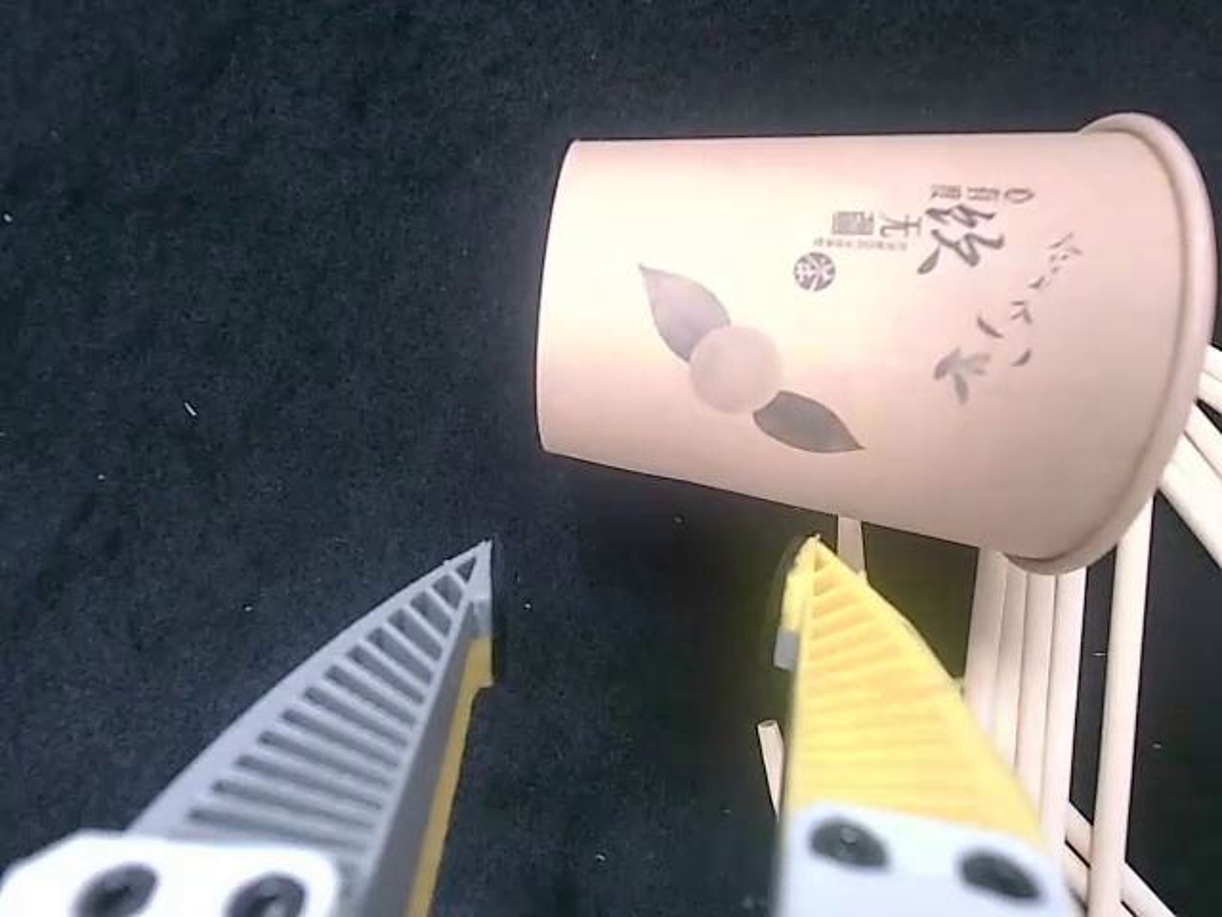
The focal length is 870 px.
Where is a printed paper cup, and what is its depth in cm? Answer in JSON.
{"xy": [860, 362], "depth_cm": 11.6}
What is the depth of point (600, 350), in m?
0.125
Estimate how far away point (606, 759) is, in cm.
17.5
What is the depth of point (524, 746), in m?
0.175
